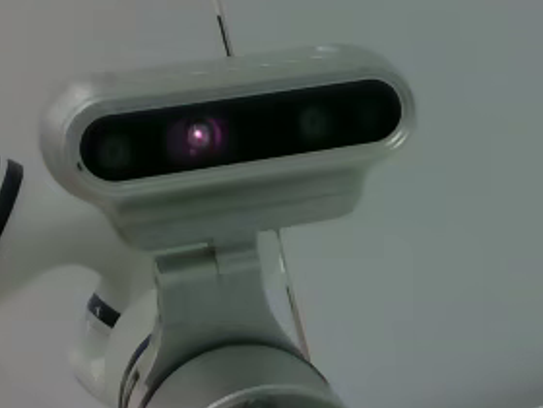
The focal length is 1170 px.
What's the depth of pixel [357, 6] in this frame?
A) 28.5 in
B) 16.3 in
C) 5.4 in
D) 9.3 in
A)
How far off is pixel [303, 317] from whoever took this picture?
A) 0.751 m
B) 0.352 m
A)
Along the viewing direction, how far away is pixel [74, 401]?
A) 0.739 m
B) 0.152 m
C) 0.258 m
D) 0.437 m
A)
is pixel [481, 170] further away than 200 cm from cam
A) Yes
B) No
B)
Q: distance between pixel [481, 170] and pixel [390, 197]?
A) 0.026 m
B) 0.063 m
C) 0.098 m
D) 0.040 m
B)
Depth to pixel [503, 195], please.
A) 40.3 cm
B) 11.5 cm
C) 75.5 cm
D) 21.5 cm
C)
